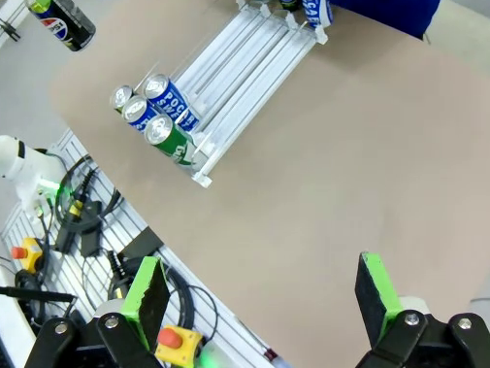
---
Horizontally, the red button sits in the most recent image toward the left.
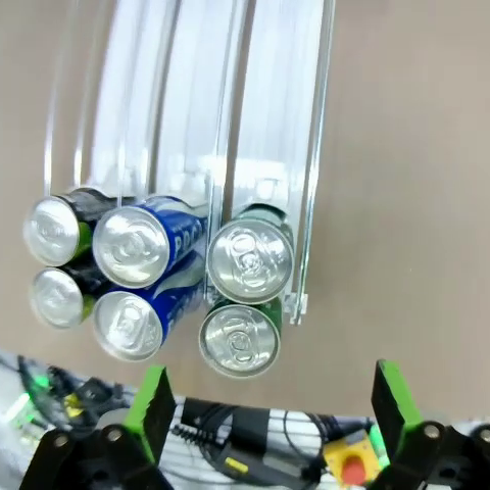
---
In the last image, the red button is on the right.
